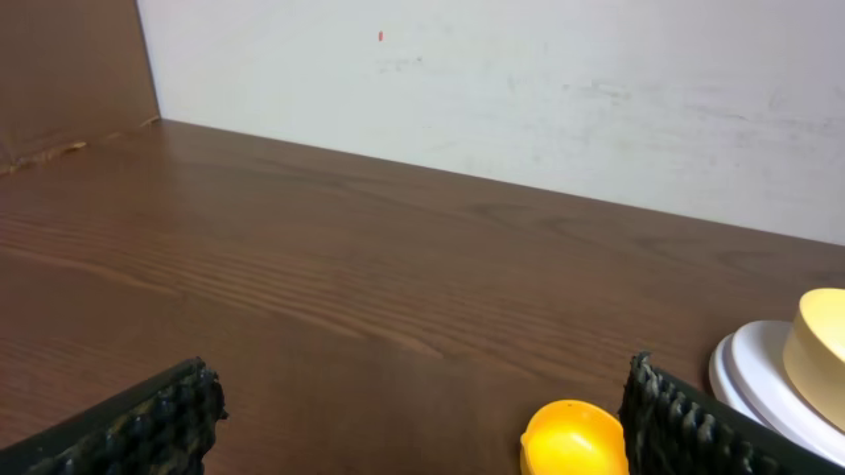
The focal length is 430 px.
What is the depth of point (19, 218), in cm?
40.2
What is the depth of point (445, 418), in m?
0.274
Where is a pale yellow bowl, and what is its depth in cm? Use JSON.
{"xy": [813, 350], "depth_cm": 25.7}
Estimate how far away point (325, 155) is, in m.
0.618
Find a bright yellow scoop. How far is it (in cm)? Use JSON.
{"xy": [573, 443], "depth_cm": 25.9}
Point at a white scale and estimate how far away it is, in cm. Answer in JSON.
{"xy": [749, 380], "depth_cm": 28.5}
